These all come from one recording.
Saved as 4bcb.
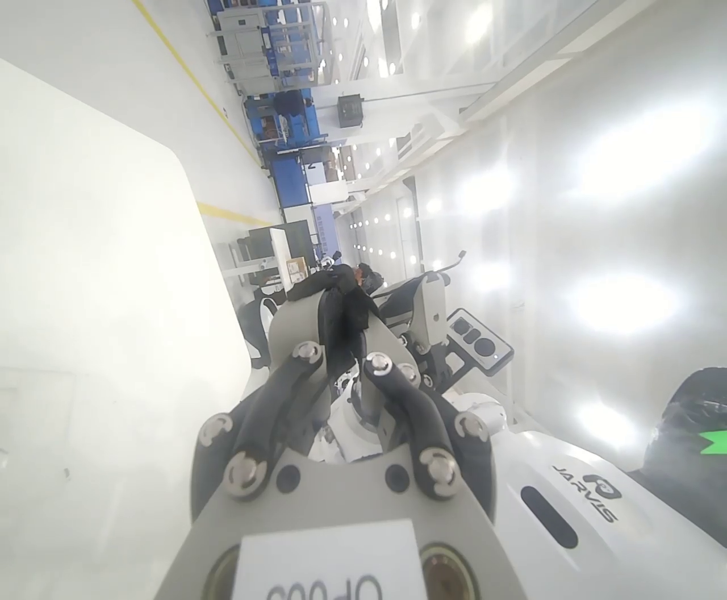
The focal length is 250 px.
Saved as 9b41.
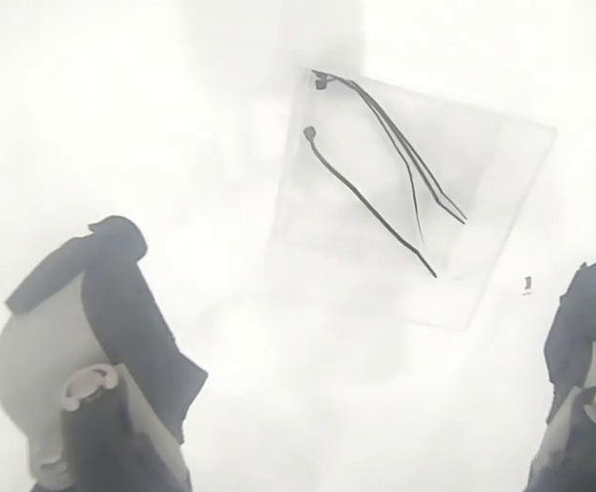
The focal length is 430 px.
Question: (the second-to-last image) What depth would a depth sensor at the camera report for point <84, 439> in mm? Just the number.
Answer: 255

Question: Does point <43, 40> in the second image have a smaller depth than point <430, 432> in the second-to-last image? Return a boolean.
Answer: false

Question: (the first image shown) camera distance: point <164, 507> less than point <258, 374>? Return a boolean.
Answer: true

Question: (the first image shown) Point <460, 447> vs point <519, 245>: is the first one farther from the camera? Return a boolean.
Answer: false

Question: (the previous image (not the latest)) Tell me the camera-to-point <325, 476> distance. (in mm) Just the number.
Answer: 66

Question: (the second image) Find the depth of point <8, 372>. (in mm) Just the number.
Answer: 95

